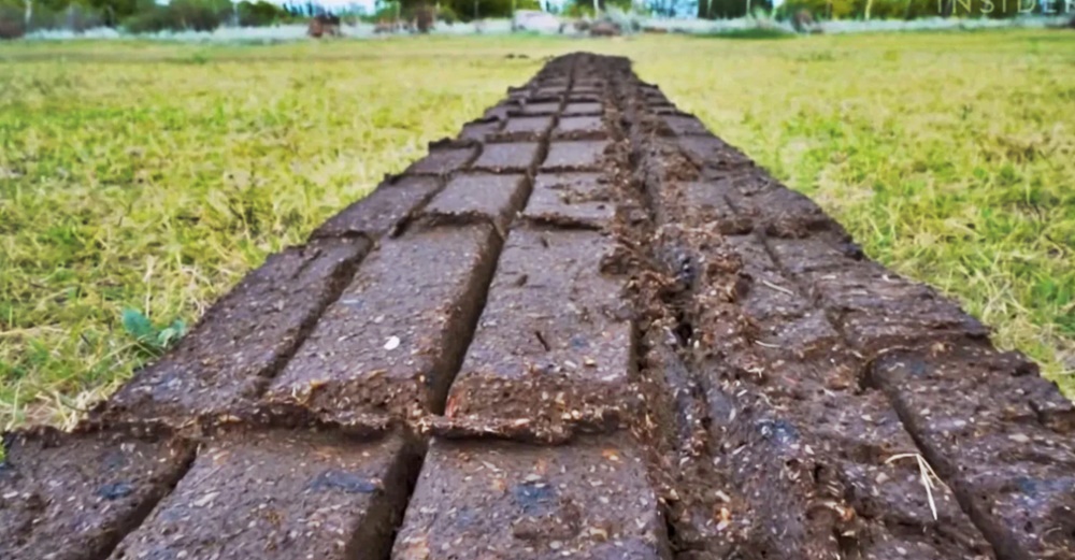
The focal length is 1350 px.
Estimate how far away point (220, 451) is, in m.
0.883
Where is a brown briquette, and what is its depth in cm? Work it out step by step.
Position in the image: (240, 339)
Endpoints: (100, 418), (367, 240)
Apparent size = sqrt((367 - 100)**2 + (418 - 240)**2) = 321 px
Physical size ~ 25.0 cm
Depth = focal length * physical size / apparent size = 1350 * 25.0 / 321 = 105.1 cm
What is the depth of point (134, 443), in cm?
90.9
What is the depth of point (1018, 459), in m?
0.847
